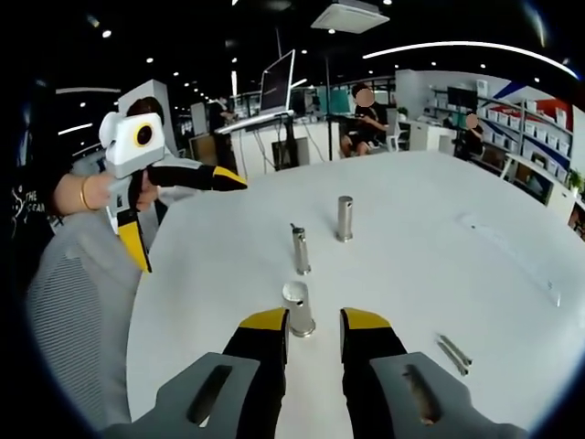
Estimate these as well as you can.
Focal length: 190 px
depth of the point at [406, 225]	30 cm.
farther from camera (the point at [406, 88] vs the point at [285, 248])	The point at [406, 88].
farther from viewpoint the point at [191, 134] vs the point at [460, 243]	The point at [191, 134].
